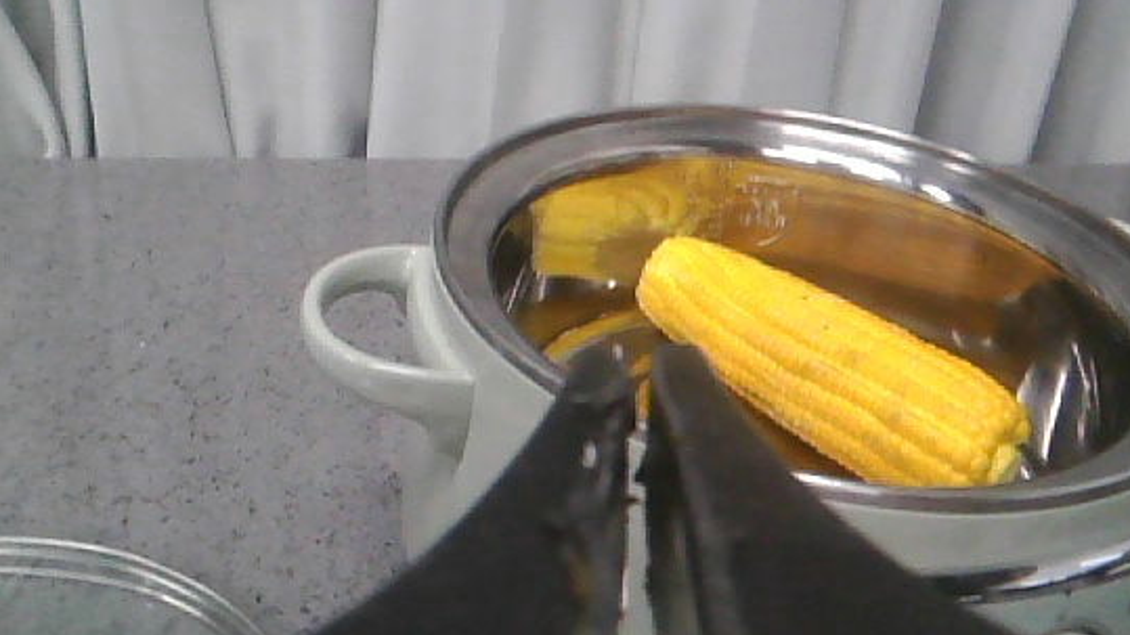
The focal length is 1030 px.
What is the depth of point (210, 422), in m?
0.436
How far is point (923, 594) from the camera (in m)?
0.065
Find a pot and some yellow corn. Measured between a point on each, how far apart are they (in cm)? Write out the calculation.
Pot: at (449, 439), depth ≈ 28.1 cm
Yellow corn: at (829, 363), depth ≈ 36.2 cm
Offset across the image ≈ 11.8 cm
Depth offset = 36.2 - 28.1 = 8.1 cm
Total distance = √(offset across the image² + depth offset²) = √(11.8² + 8.1²) = 14.3 cm
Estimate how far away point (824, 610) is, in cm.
6.2
